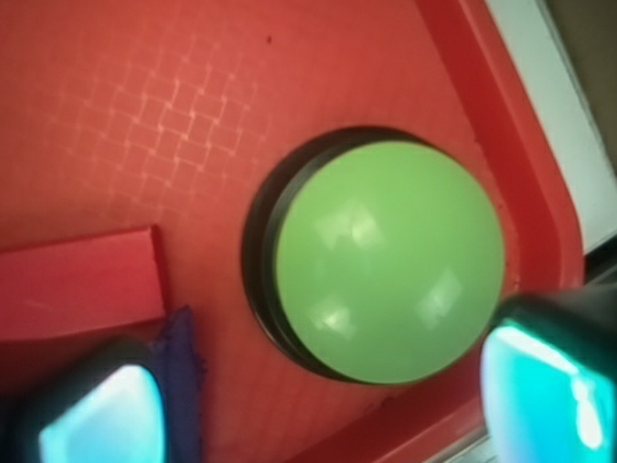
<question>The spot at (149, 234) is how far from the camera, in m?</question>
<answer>The spot at (149, 234) is at a depth of 0.133 m.</answer>
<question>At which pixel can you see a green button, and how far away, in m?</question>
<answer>(384, 261), 0.124 m</answer>
